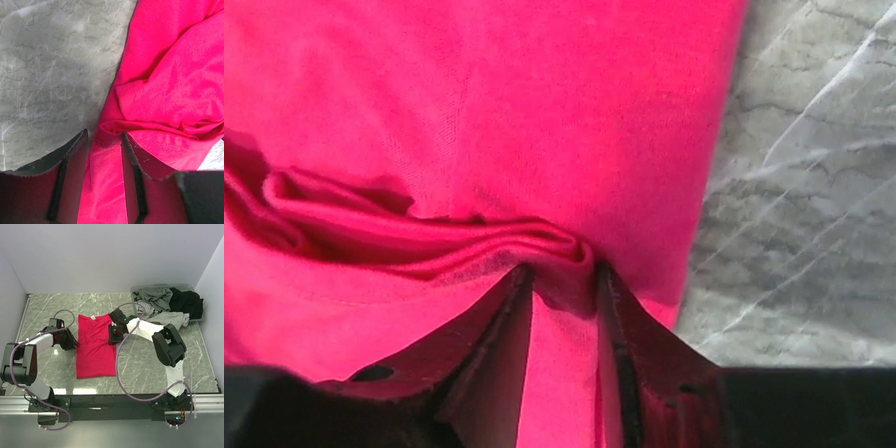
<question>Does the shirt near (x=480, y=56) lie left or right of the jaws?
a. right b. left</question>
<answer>b</answer>
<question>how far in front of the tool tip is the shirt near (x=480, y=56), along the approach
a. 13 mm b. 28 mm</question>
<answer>b</answer>
